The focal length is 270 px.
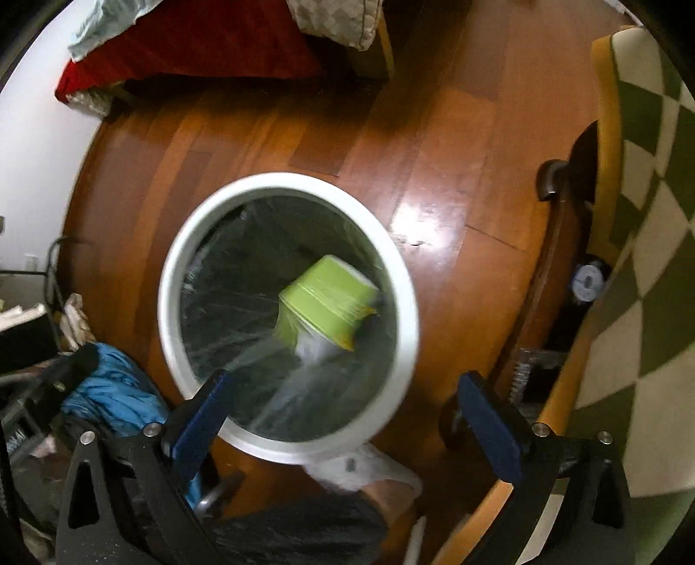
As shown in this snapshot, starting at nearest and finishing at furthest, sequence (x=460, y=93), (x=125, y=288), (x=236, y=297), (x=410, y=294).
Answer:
(x=410, y=294) < (x=236, y=297) < (x=460, y=93) < (x=125, y=288)

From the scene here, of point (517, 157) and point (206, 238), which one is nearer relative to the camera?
point (206, 238)

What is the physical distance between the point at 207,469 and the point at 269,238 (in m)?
0.670

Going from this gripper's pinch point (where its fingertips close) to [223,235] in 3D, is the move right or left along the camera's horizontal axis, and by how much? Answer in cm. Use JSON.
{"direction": "left", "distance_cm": 12.5}

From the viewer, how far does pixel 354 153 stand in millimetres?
467

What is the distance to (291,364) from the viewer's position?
1.219 ft

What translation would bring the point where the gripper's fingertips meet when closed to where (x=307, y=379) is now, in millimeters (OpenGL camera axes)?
(-51, -74, -208)

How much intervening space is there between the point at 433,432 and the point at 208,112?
3.197ft

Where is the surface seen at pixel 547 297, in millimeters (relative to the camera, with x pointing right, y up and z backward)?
(306, -3, -324)

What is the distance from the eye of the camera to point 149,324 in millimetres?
609

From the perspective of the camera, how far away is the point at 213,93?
0.571m

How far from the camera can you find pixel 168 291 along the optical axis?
22.9 centimetres

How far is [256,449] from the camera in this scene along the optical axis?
0.684 ft

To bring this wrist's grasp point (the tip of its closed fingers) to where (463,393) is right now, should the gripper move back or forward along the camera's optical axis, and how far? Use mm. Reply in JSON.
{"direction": "back", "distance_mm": 28}

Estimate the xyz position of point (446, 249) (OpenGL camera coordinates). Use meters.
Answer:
(0.171, 0.077, -0.428)

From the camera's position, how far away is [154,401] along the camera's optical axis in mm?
512

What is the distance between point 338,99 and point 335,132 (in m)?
0.098

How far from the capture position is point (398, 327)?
17.6cm

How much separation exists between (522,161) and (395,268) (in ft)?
1.453

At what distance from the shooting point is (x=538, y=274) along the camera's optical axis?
1.147 ft

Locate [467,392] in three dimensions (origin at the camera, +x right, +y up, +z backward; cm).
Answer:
(5.0, -4.0, -9.7)

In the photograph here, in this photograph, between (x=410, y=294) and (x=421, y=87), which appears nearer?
(x=410, y=294)

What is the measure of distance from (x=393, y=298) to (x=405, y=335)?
0.086 ft

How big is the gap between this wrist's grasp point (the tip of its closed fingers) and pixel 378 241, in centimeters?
8.8

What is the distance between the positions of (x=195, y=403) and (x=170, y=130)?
949 mm

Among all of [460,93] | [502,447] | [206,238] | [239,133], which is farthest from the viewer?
[239,133]

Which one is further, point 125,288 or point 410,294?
point 125,288
